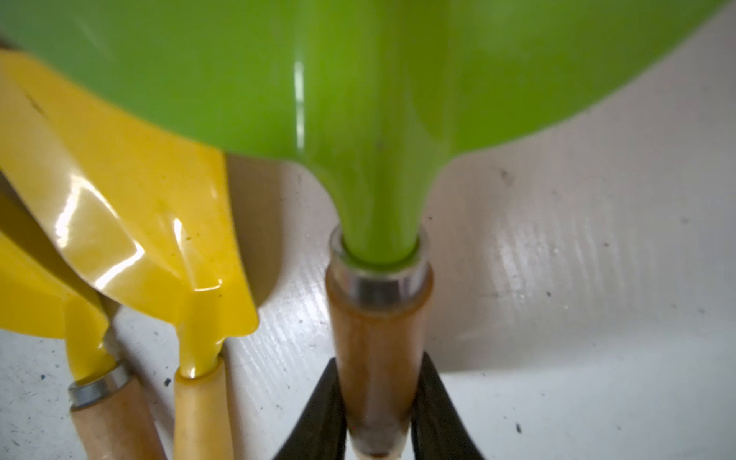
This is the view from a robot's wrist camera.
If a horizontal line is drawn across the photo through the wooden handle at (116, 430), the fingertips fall above it.
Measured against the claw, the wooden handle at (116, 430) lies left.
